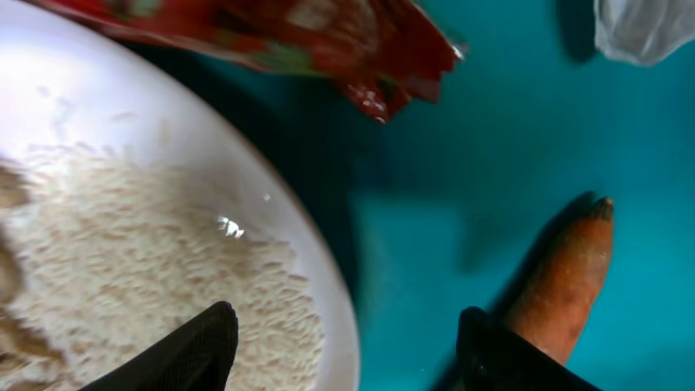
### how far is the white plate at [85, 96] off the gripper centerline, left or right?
left: 65 mm

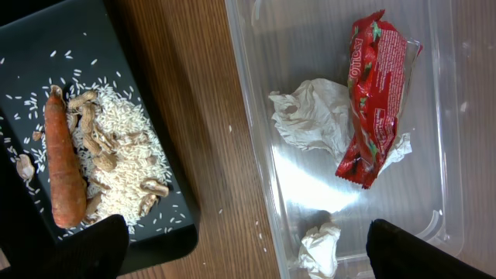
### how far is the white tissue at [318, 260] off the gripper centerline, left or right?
right: 67 mm

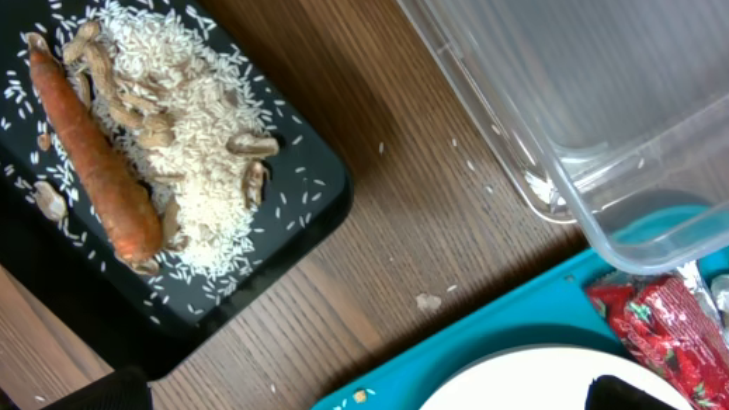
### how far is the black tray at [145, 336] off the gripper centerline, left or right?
left: 145 mm

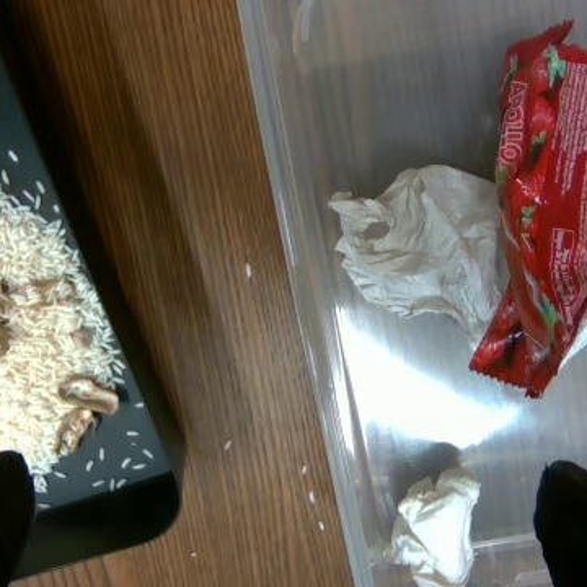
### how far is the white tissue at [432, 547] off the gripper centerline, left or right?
right: 66 mm

